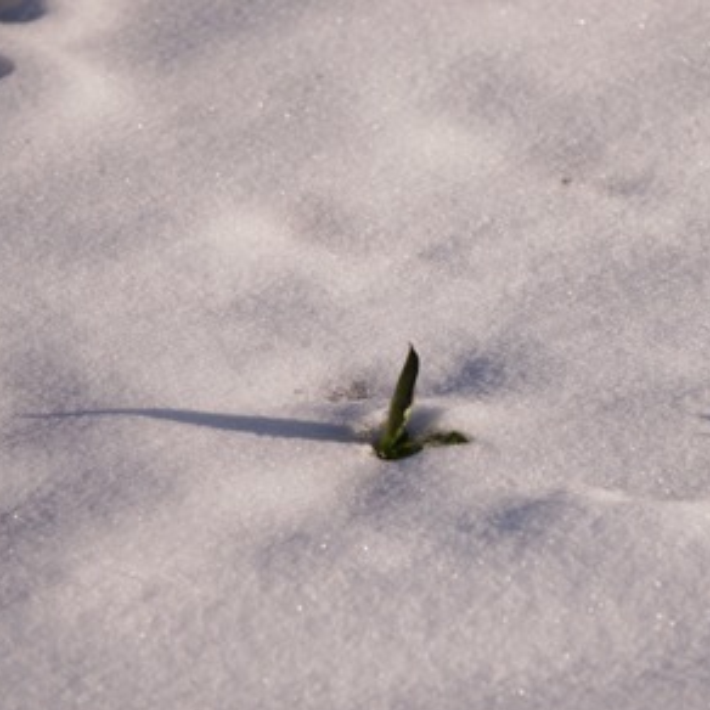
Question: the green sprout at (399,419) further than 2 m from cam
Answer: No

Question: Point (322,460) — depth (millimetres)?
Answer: About 1046 mm.

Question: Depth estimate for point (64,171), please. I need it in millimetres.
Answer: About 1212 mm from the camera.

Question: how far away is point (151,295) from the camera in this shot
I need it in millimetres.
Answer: Depth: 1139 mm.

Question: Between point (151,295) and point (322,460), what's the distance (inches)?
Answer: They're about 6.6 in apart.

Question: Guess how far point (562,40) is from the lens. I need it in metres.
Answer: 1.301 m, roughly.

